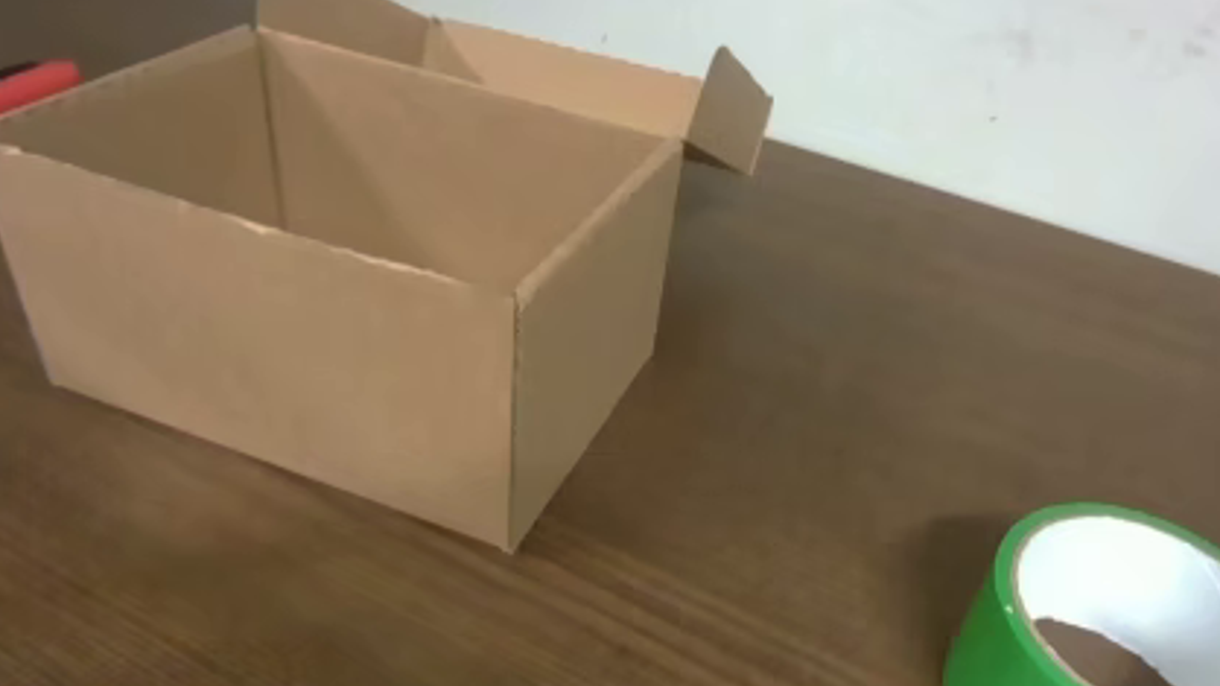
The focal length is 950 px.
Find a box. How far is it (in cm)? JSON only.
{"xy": [334, 214], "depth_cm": 43.3}
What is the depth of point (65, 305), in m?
0.323
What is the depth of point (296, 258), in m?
0.273
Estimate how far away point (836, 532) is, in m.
0.347
